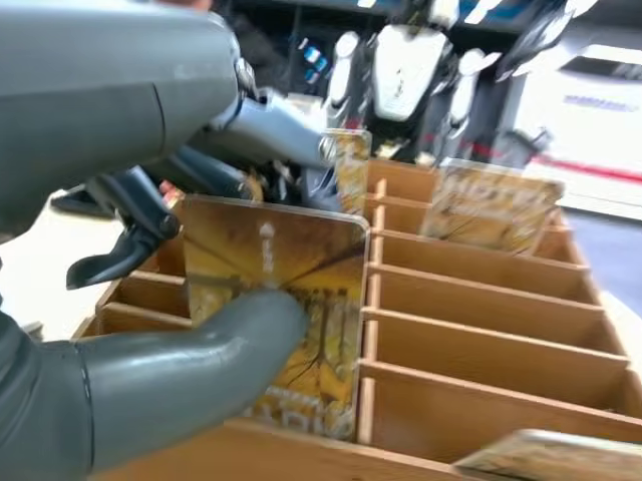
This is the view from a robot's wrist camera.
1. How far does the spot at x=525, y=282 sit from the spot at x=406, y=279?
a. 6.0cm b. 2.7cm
a. 6.0cm
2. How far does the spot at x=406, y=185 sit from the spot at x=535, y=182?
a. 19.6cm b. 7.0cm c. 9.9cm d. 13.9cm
b. 7.0cm
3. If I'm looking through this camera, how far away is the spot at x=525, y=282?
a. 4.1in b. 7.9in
b. 7.9in
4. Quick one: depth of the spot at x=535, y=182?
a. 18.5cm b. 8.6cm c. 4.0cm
a. 18.5cm
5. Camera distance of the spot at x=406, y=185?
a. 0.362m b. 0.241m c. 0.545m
b. 0.241m
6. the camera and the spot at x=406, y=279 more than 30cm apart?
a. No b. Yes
a. No
